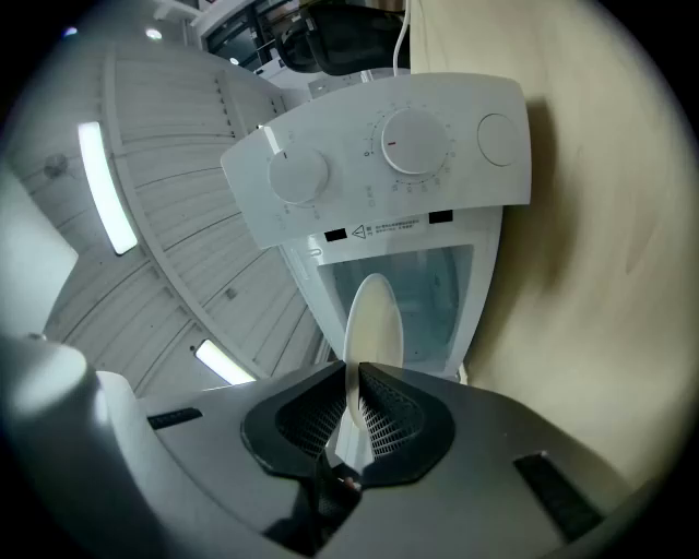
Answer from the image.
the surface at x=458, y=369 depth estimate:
25.6 cm
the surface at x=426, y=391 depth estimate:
6.1 cm
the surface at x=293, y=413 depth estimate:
5.6 cm
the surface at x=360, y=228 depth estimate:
15.1 cm
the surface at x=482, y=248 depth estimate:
13.4 cm
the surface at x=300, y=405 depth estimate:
6.1 cm
